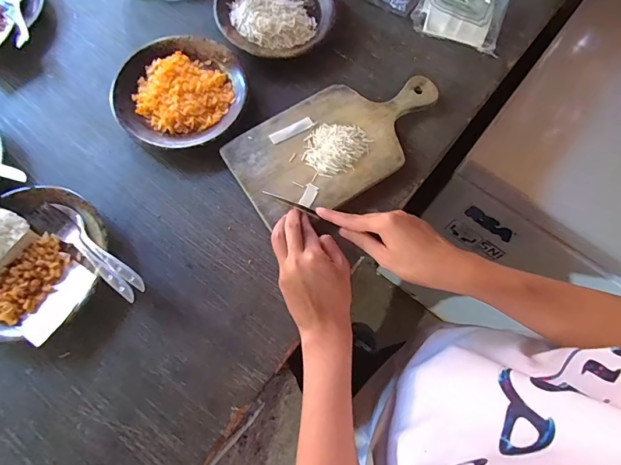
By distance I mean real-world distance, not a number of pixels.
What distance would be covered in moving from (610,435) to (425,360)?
22.3 cm

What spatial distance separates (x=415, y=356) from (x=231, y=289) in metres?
0.24

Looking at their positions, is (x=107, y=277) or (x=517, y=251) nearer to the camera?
(x=107, y=277)

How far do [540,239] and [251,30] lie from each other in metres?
0.60

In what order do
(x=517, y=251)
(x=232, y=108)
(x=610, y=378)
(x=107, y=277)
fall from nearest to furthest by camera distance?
(x=610, y=378) < (x=107, y=277) < (x=232, y=108) < (x=517, y=251)

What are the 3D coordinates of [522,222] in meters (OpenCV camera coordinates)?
(0.376, -0.018, 0.685)

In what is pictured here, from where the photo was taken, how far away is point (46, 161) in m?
0.53

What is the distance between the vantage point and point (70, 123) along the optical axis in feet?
1.80

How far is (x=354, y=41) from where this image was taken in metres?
0.60

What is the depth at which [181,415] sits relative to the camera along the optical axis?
0.43m

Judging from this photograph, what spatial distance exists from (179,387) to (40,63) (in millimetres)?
514

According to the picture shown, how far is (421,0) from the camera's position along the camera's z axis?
619mm

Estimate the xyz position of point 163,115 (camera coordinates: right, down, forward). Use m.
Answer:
(-0.204, -0.162, 0.531)

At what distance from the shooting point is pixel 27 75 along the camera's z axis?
56.0 cm

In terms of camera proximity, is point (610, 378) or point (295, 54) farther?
point (295, 54)

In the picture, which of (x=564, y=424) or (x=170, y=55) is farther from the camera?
(x=170, y=55)

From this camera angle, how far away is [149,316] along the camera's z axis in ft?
1.52

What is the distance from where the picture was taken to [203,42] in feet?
1.87

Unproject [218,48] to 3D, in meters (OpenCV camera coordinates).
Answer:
(-0.136, -0.272, 0.566)

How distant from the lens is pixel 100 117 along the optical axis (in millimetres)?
552

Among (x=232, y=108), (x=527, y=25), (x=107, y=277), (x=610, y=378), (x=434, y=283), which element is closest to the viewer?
(x=610, y=378)

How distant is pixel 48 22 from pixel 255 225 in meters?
0.47

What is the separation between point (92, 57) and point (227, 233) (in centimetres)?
35.8
